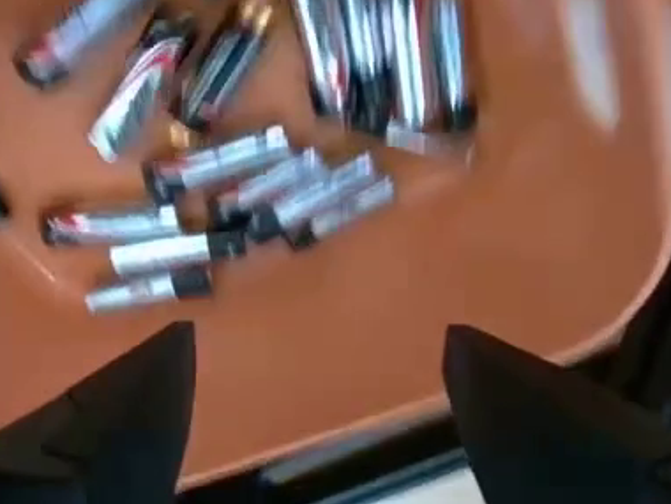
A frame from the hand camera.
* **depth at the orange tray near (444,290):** 17.5 cm
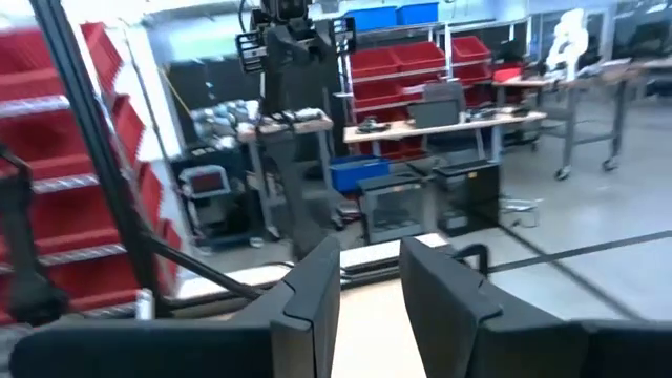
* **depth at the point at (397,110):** 381.8 cm
